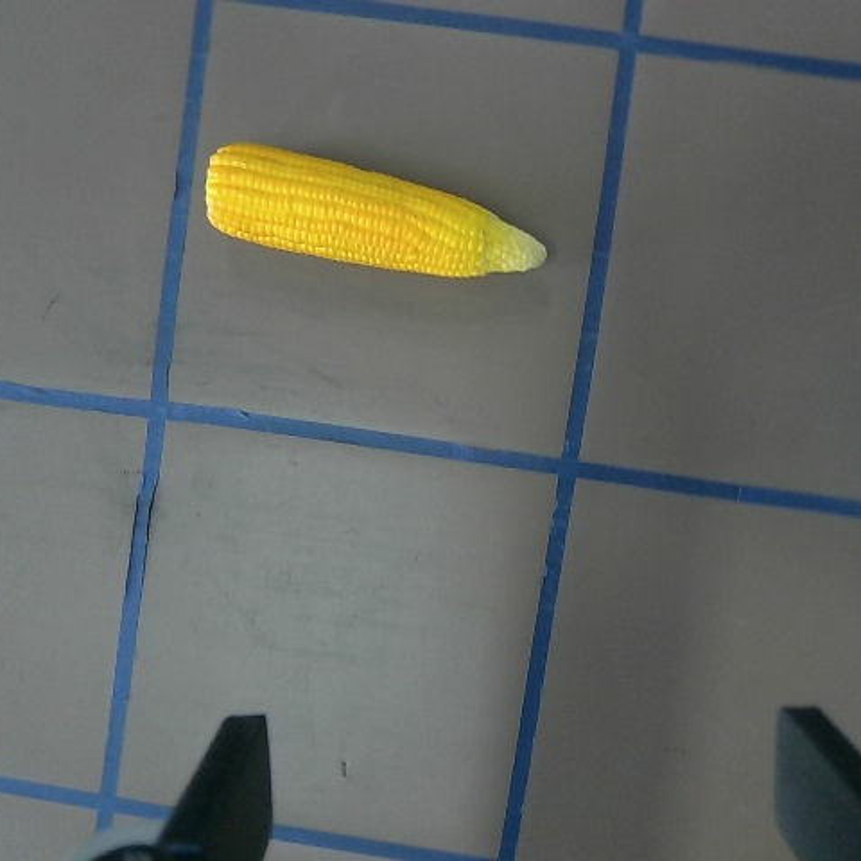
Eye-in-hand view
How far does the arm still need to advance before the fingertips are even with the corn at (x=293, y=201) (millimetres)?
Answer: Approximately 287 millimetres.
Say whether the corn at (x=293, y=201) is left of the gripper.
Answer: Yes.
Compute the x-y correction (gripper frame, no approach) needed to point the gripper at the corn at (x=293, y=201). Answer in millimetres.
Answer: Left: 95 millimetres, then up: 149 millimetres.
